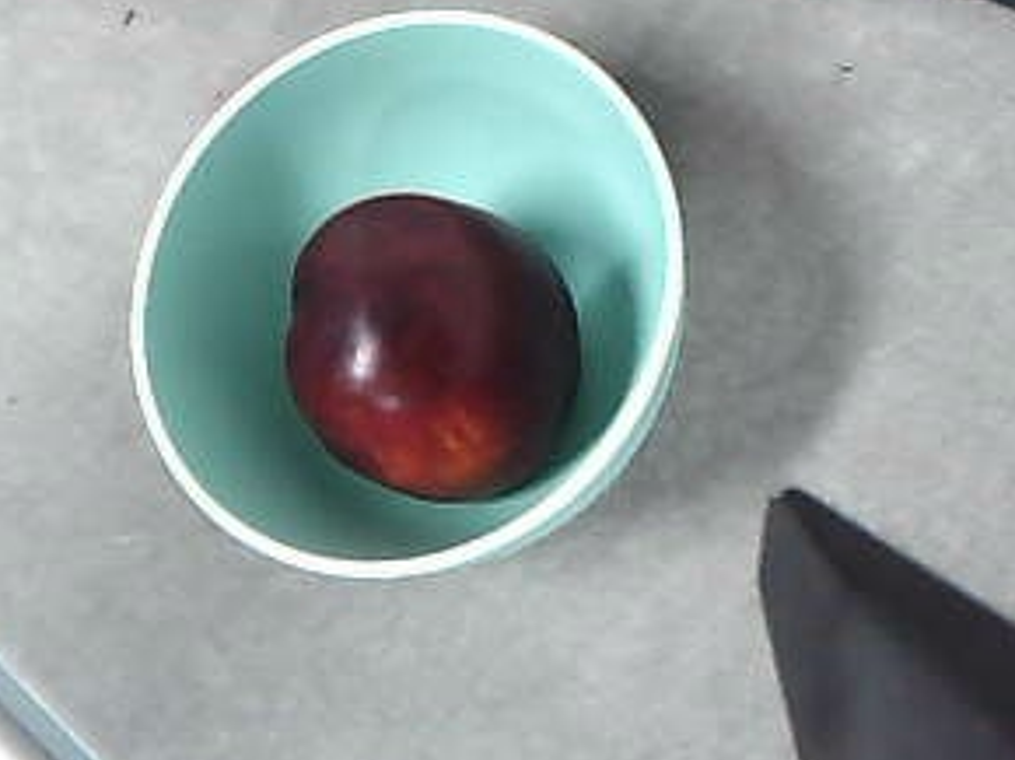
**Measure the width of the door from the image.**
Door not found.

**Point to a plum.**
column 435, row 341

